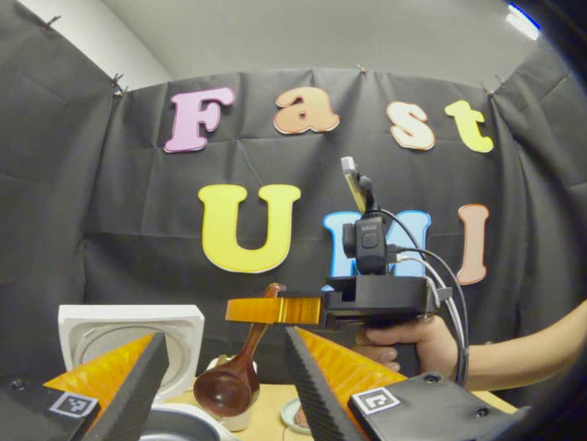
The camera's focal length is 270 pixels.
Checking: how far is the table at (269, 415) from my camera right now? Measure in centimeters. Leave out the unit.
57.4
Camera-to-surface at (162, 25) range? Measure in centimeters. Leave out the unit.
154.2
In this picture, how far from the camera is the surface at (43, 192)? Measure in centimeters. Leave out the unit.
60.3
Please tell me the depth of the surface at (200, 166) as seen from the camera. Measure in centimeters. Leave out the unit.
93.1
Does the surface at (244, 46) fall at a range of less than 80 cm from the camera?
No
